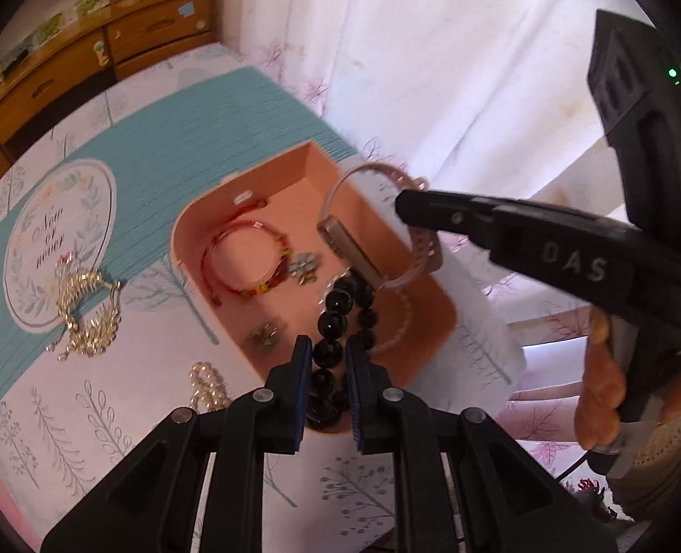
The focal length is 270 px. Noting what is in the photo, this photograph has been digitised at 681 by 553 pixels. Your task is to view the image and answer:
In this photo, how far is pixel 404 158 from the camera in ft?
1.33

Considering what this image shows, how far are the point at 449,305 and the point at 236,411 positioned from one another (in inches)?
6.08

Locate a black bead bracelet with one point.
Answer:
(337, 327)

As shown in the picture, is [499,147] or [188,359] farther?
[499,147]

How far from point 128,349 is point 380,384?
0.621 feet

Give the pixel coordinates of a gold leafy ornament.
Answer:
(87,314)

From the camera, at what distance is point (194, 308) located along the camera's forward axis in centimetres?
17.9

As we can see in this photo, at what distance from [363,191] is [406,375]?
0.17 metres

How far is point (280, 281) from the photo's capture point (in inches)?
7.78

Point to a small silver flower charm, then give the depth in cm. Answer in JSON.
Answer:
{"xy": [305, 267], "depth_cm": 20.1}

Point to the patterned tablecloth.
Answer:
(73,424)

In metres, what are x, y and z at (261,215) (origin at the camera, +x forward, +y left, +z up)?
(0.211, 0.064, 0.050)

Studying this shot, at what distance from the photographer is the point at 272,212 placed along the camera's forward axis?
215 mm

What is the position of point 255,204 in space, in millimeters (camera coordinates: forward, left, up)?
(210, 70, 60)

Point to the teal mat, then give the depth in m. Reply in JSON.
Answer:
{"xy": [183, 125], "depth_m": 0.230}

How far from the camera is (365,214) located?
19.4 centimetres

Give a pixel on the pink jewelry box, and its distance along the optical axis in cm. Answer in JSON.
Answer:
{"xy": [442, 321], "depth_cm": 18.4}

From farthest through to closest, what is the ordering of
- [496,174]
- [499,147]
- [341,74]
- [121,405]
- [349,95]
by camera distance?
[349,95], [341,74], [496,174], [499,147], [121,405]

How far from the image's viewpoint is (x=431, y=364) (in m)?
0.21

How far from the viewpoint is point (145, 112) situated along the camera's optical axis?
0.740 ft

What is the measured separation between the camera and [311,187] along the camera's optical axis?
23.0cm

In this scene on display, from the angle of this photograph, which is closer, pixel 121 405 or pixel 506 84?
pixel 121 405

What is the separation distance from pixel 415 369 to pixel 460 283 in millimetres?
115
